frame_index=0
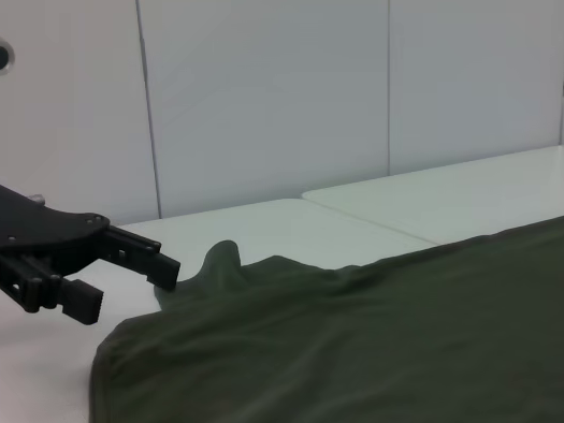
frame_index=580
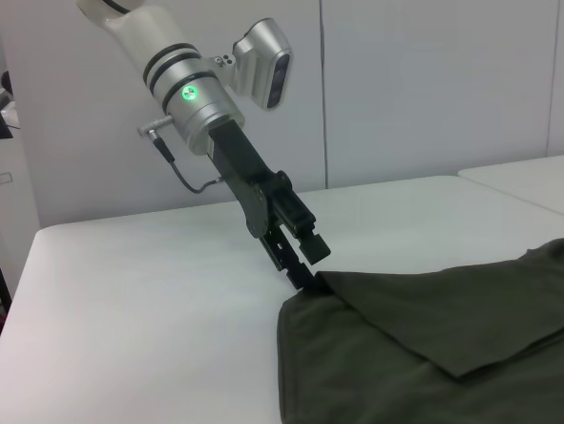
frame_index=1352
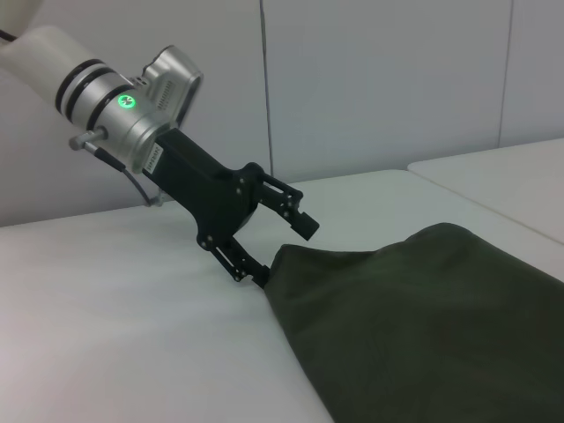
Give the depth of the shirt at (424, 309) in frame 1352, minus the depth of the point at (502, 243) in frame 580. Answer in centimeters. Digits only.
-17.9

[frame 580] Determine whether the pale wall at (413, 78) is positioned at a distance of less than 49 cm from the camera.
Nope.

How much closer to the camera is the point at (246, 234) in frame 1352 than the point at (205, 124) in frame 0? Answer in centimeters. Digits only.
28.4

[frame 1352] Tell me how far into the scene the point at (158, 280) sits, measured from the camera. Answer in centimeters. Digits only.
50.5

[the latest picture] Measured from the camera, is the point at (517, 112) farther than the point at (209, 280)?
Yep.

